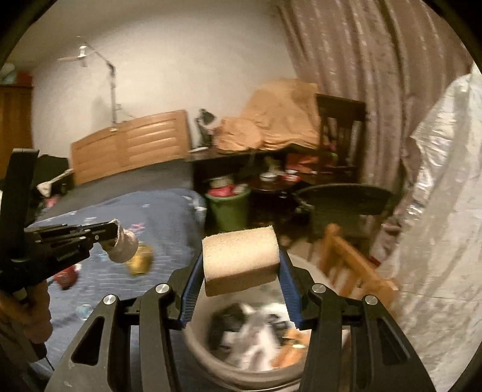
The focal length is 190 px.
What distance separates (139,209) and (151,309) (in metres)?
0.77

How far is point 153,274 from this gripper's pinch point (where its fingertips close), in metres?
0.31

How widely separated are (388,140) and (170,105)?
1.95 m

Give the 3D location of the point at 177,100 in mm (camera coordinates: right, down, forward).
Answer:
(-673, -1119, 1661)

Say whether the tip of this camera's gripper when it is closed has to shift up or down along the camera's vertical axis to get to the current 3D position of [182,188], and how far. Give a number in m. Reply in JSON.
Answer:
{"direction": "up", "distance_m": 0.133}

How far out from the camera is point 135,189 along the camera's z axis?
43.19 inches

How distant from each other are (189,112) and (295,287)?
204.1 cm

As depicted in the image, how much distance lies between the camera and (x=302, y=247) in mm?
1230

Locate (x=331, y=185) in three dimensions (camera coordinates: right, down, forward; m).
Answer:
(0.335, -0.075, 0.622)

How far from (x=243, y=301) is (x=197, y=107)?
1.91 metres

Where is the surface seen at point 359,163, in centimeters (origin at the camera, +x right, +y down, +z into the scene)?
(81.0, -28.9, 105.0)

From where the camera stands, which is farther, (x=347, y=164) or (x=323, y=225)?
(x=347, y=164)

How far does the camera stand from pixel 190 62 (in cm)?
151.6

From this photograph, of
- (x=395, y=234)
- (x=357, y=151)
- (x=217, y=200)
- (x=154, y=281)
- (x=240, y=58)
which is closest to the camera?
(x=154, y=281)

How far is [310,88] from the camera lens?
1290 mm

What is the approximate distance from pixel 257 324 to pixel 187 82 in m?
2.11

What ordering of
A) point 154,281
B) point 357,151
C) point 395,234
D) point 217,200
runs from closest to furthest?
point 154,281
point 395,234
point 357,151
point 217,200

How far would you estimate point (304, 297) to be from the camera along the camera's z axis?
74 mm

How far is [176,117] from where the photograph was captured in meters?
1.71

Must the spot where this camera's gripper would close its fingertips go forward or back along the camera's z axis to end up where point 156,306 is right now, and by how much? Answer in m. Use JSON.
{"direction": "back", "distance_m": 0.066}

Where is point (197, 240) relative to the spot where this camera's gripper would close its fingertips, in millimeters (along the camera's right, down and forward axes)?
(-146, 82, 472)

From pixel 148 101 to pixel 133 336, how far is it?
81.73 inches

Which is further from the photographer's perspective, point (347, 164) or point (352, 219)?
point (347, 164)

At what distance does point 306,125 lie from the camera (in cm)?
119.7

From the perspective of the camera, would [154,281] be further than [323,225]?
No

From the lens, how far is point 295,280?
0.09 m

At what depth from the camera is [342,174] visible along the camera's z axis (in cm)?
118.4
